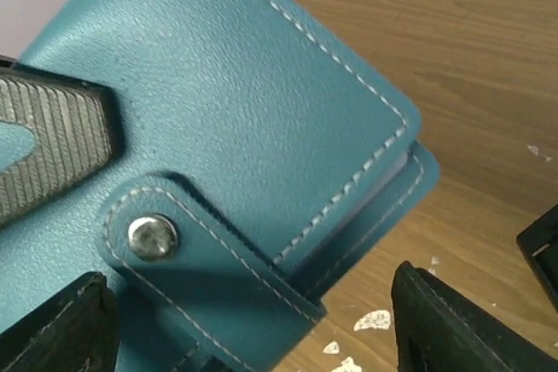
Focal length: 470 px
Is the width of the snap strap above 4 centimetres? no
Checking: how far is the snap strap from my camera right now? Maybe 9.5 centimetres.
how long is the snap strap I'd put the snap strap at 4.8 centimetres.
